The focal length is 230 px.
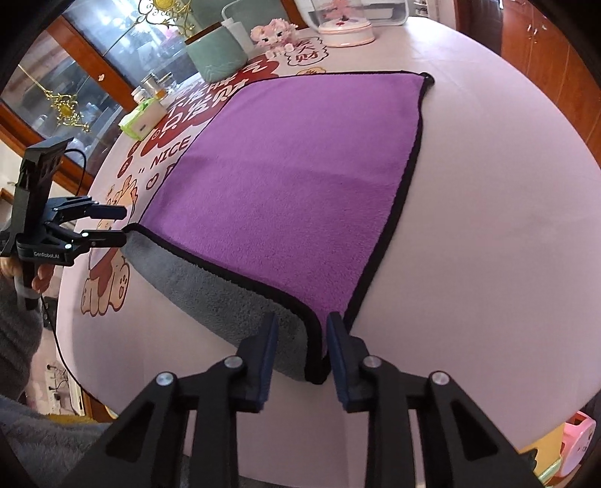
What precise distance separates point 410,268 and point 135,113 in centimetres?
62.7

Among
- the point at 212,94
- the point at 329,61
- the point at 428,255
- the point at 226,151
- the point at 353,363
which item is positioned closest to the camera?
the point at 353,363

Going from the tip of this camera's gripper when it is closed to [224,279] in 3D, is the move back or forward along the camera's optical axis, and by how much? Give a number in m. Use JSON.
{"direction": "forward", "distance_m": 0.034}

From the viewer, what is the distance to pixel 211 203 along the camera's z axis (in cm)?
21.0

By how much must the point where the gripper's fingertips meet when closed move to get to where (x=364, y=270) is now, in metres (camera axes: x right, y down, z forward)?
(0.039, -0.029, 0.013)

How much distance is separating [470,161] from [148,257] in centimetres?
31.9

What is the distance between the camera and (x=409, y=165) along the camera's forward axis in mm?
157

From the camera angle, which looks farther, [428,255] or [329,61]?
[329,61]

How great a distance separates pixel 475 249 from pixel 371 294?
8.2cm

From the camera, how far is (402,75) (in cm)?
18.9

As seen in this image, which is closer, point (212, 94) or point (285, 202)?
point (285, 202)

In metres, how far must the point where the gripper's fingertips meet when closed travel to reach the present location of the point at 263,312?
0.029

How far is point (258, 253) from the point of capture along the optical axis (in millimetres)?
171

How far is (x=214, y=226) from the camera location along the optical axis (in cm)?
19.7

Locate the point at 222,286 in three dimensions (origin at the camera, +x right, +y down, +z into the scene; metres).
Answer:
(-0.058, 0.021, 0.161)

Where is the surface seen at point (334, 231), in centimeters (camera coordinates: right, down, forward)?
(2.3, -1.8, 15.8)

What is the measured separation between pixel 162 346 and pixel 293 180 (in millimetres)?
196

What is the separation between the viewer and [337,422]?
117mm

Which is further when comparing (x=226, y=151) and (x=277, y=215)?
(x=226, y=151)

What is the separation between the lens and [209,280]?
16.7 cm

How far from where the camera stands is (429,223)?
14.1 cm

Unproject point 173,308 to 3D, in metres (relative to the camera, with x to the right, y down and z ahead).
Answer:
(-0.120, 0.047, 0.189)

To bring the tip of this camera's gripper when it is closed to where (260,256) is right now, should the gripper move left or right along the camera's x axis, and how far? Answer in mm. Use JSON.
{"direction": "left", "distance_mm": 31}

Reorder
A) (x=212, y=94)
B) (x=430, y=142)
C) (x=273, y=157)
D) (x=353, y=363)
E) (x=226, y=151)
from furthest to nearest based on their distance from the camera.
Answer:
(x=212, y=94) > (x=226, y=151) > (x=273, y=157) > (x=430, y=142) > (x=353, y=363)

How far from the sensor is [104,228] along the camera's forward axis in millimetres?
313

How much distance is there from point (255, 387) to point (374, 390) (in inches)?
1.58

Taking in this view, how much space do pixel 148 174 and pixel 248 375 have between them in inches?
14.95
